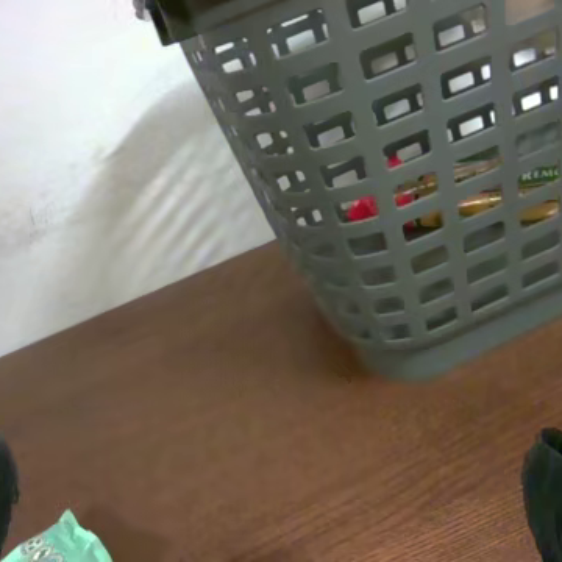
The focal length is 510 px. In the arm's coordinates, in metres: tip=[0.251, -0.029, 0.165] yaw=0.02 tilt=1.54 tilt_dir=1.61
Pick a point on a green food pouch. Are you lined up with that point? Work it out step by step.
Green food pouch: at (72, 537)
Going straight down, the gripper lands: below the image
Error right in the image ≈ -0.188 m
Error up in the image ≈ 0.128 m
Image right, in the arm's axes = (cos(yaw), sin(yaw)) = (cos(0.02), sin(0.02)) = (1.000, 0.020)
Image up, in the arm's axes = (-sin(yaw), cos(yaw)) = (-0.020, 1.000)
Move = error right × image right + error up × image up = -0.188 × (1.000, 0.020) + 0.128 × (-0.020, 1.000) = (-0.191, 0.124) m
Goal = tip + move = (0.251, -0.029) + (-0.191, 0.124) = (0.060, 0.095) m
Distance to move = √((-0.191)² + 0.124²) = 0.228 m
Lined up (within 0.02 m)? 0.228 ≥ 0.02, so no
